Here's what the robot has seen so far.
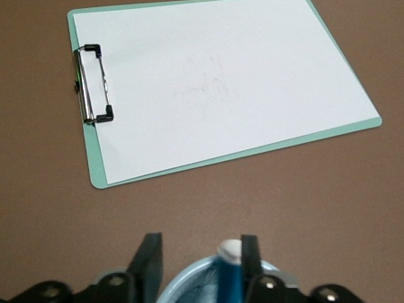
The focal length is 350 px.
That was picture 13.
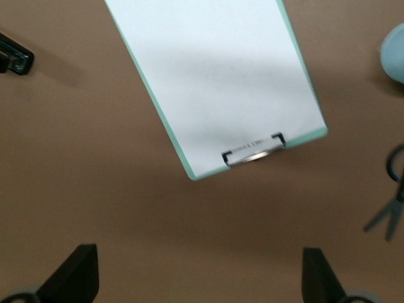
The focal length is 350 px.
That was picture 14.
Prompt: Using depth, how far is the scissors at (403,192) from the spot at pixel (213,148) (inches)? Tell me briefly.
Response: I'd say 11.6 inches.

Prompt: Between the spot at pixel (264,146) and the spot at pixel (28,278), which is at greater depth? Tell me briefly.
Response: The spot at pixel (28,278) is the more distant one.

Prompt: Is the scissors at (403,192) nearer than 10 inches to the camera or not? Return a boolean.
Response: false

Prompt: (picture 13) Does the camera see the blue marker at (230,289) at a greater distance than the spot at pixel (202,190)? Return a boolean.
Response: false

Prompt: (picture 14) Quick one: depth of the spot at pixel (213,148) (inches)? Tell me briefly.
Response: 20.8 inches from the camera.

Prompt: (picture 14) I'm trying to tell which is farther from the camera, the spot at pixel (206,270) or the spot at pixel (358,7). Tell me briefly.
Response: Probably the spot at pixel (206,270).

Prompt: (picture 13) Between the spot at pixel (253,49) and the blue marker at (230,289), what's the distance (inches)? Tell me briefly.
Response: The distance is about 11.6 inches.

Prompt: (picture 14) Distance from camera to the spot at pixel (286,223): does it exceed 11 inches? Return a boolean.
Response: true

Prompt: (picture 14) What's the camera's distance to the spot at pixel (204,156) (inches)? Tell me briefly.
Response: I'd estimate 21.1 inches.

